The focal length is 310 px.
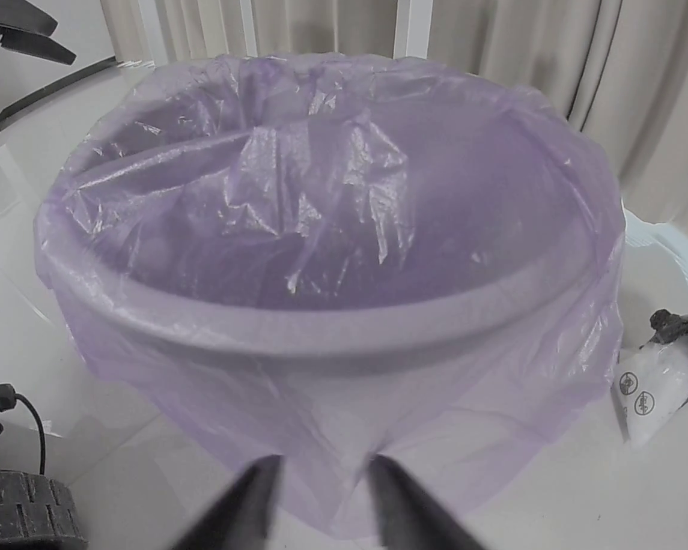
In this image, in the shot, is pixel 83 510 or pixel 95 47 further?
pixel 95 47

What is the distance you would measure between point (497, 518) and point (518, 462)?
2.16 inches

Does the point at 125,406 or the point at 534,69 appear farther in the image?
the point at 534,69

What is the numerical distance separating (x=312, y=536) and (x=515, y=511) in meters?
0.18

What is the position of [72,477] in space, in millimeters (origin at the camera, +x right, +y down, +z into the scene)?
(-269, 198, 202)

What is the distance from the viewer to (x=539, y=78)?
50.0 centimetres

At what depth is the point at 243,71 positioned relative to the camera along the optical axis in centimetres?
18.3

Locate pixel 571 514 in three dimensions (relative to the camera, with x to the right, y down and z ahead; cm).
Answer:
(21.3, 21.1, 19.8)

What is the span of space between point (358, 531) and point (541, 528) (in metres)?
0.16

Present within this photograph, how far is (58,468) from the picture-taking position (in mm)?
205

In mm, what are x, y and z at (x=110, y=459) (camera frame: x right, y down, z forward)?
(-225, 177, 222)

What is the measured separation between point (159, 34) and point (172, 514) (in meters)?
0.56

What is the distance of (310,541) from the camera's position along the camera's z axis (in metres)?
0.20

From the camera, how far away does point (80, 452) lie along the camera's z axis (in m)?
0.22

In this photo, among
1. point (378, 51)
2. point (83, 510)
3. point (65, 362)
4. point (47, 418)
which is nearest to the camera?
point (83, 510)

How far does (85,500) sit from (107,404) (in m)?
0.10

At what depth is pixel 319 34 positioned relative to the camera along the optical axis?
0.81 metres

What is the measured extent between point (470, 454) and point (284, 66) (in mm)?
344

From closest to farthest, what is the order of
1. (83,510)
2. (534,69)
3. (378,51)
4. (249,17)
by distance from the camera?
(83,510) < (534,69) < (249,17) < (378,51)

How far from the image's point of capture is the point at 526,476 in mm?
228

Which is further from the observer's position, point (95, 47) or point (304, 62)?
point (95, 47)

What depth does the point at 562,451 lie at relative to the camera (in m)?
0.24

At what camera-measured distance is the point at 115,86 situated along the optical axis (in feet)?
4.54
